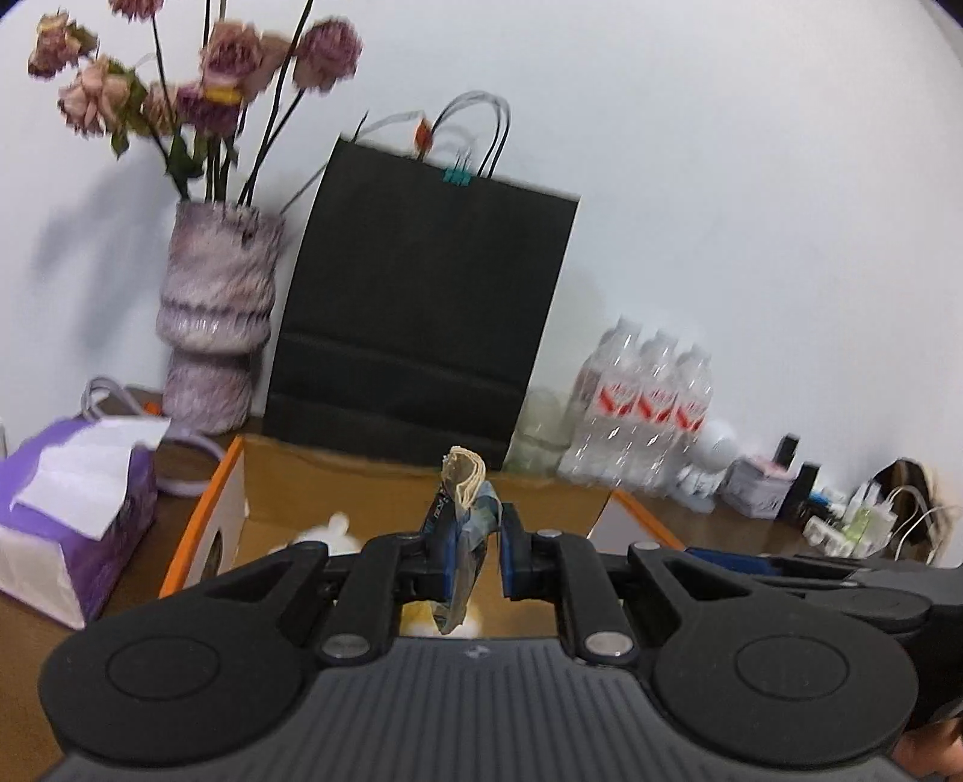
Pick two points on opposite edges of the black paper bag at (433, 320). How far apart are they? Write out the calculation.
True size ≈ 25.0 cm
Endpoints: (291, 284), (538, 347)
Size in pixels = √((538 − 291)² + (347 − 284)²) = 255 px
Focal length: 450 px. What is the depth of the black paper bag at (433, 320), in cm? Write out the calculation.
Distance = focal length × true size / size in pixels = 450 × 25.0 / 255 = 44.1 cm
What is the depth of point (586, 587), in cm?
7.8
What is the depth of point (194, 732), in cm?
3.5
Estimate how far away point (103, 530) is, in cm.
16.3
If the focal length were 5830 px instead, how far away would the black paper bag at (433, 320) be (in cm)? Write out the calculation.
Distance = focal length × true size / size in pixels = 5830 × 25.0 / 255 = 571.6 cm
